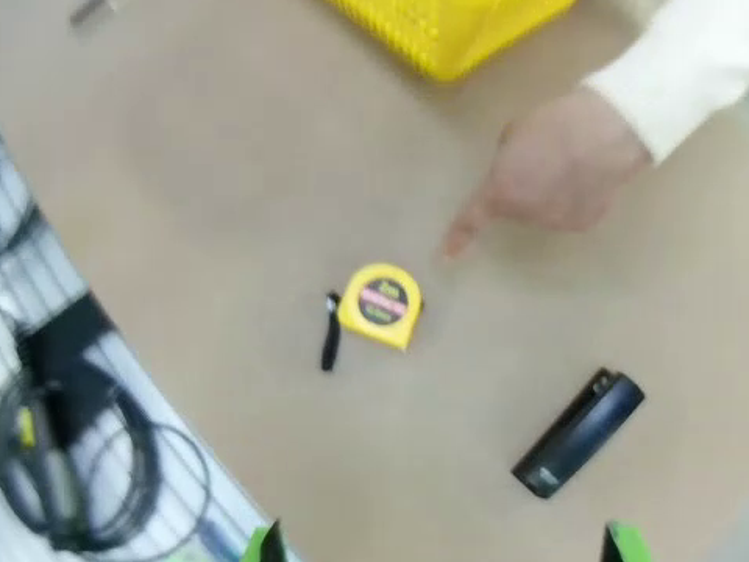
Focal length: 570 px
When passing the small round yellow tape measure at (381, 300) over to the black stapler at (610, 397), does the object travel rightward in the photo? yes
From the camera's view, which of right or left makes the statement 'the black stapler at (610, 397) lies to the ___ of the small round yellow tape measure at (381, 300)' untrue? left
